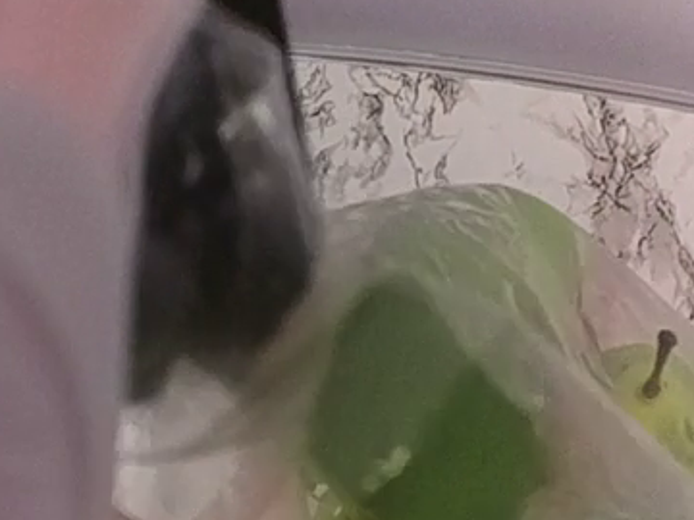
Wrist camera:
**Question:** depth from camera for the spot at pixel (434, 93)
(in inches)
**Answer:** 18.1 inches

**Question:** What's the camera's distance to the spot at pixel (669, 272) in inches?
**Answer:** 14.7 inches

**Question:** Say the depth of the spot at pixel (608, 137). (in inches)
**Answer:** 17.3 inches

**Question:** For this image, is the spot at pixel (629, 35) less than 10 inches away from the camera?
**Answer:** nope

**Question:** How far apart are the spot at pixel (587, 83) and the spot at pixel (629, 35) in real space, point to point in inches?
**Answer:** 2.4 inches

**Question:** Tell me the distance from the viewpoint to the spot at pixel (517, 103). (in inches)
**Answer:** 18.0 inches

